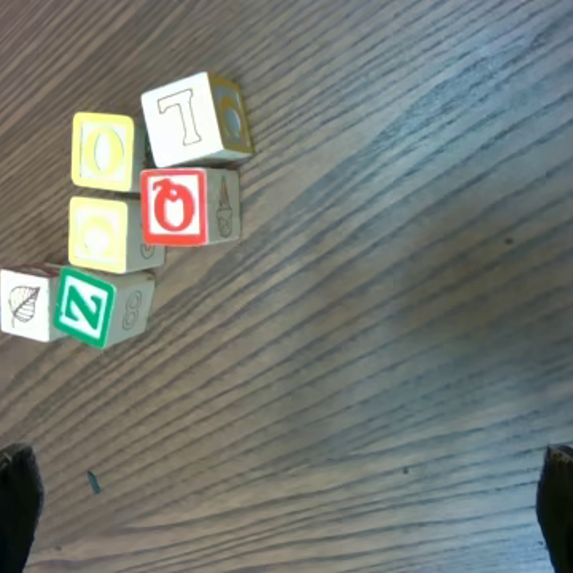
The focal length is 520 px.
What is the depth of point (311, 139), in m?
0.21
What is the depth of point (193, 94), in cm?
19.1
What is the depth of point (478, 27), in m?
0.18
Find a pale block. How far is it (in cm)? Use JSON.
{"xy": [193, 110], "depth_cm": 19.1}
